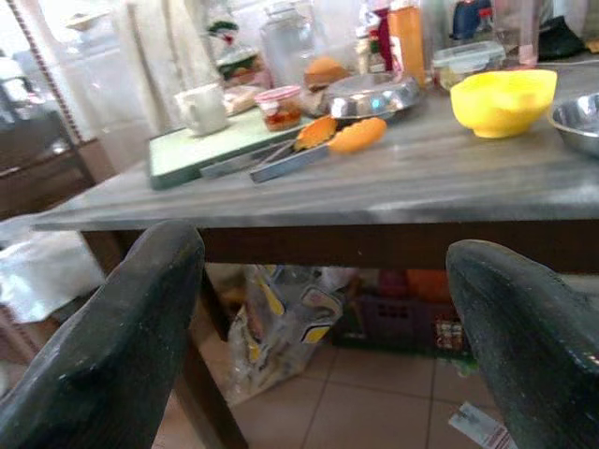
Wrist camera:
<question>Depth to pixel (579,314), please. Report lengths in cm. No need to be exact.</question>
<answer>From the lens, pixel (579,314) is about 6cm away.</answer>
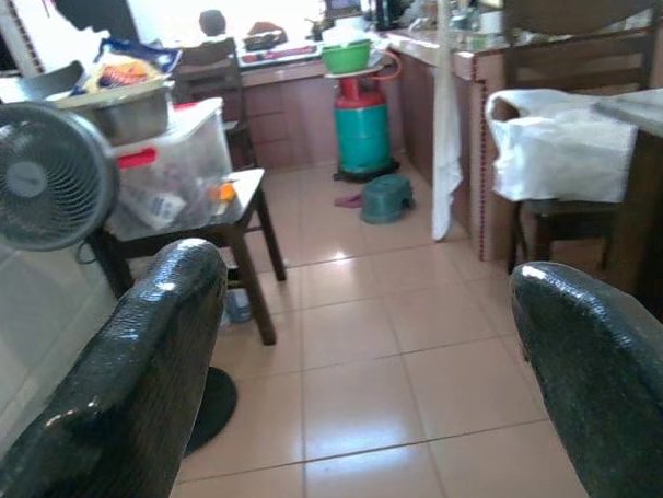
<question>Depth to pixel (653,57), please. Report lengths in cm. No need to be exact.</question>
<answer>From the lens, pixel (653,57) is about 111cm away.</answer>
